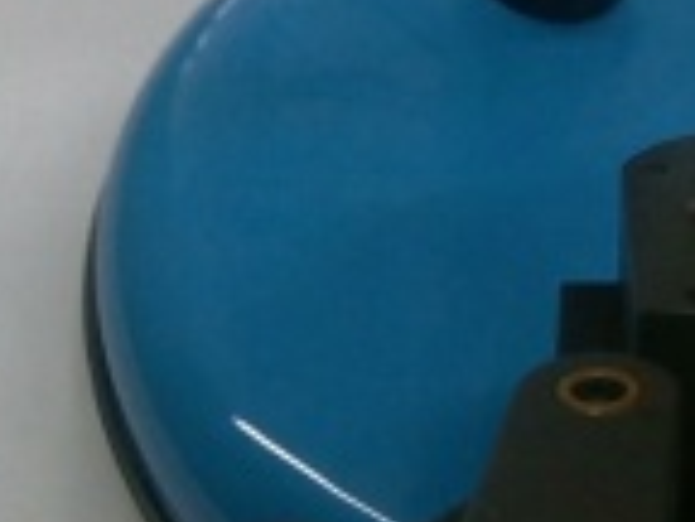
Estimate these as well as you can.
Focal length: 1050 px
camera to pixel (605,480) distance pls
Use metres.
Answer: Roughly 0.063 m.
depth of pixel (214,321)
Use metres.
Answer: Roughly 0.124 m.
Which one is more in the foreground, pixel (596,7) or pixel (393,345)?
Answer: Pixel (393,345).
